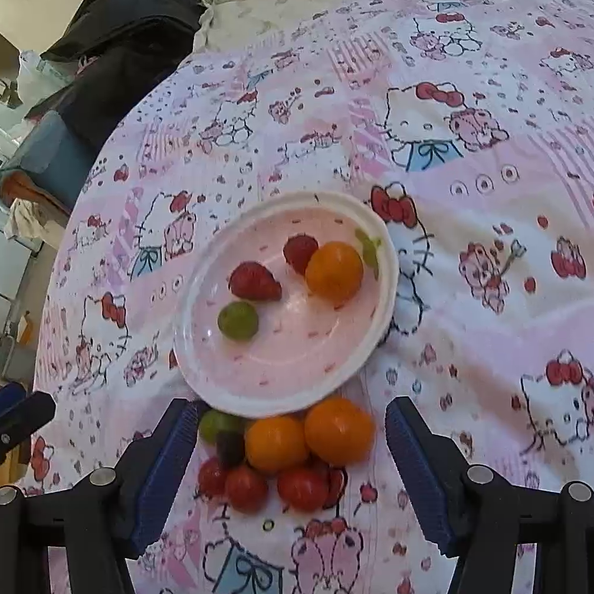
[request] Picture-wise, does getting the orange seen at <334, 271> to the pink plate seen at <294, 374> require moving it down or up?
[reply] down
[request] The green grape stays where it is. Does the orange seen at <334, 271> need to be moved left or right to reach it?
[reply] left
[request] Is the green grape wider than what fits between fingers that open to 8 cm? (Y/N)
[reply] N
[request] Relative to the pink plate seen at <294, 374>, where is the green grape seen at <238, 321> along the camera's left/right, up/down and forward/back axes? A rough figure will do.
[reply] 4 cm to the left, 4 cm up and 2 cm forward
